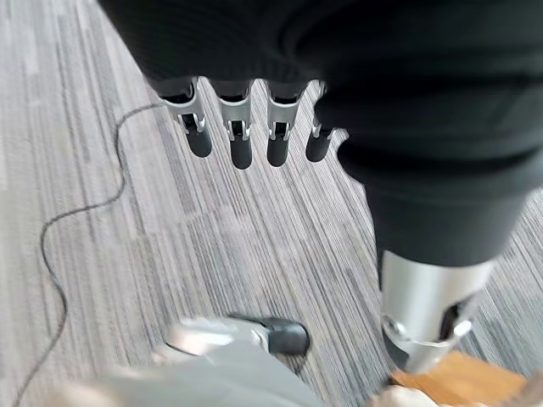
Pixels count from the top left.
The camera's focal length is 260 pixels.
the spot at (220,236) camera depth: 592 millimeters
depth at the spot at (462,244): 61 millimeters
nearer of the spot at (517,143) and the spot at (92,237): The spot at (517,143)
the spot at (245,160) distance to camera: 198 millimeters
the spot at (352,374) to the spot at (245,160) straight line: 503 millimeters
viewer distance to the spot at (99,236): 589 millimeters
